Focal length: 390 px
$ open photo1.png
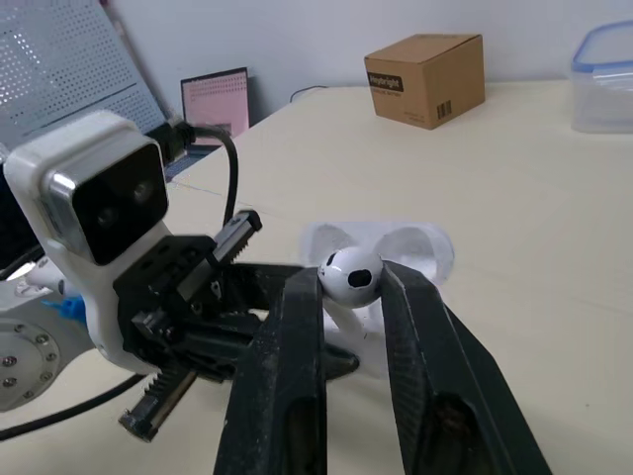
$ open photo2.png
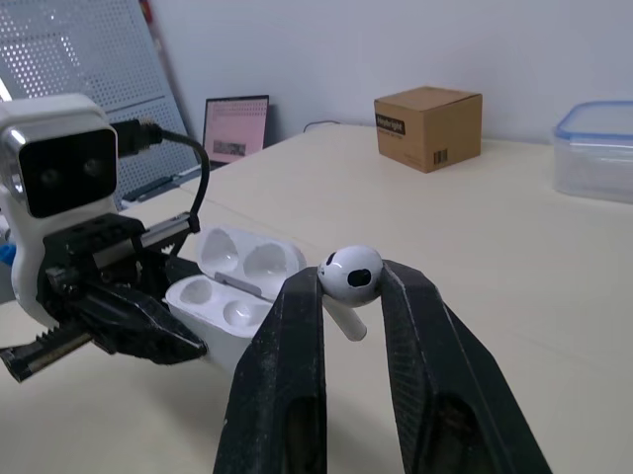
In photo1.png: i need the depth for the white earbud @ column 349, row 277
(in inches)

About 3.7 inches.

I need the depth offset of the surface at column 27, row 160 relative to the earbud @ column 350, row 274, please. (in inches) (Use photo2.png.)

2.2 inches more distance.

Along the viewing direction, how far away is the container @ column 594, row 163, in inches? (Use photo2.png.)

Approximately 15.9 inches.

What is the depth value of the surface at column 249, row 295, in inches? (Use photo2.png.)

5.2 inches, roughly.

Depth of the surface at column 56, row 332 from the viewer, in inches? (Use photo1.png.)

Maybe 8.0 inches.

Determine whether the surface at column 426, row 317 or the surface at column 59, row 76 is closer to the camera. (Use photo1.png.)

The surface at column 426, row 317 is closer to the camera.

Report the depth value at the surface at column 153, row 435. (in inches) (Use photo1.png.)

About 6.0 inches from the camera.

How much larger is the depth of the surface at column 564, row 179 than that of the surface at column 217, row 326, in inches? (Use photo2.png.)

I'd say 12.6 inches.

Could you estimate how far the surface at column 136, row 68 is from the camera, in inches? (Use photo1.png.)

The surface at column 136, row 68 sits about 45.8 inches away.

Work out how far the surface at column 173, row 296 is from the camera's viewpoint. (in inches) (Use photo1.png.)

Roughly 6.1 inches from the viewpoint.

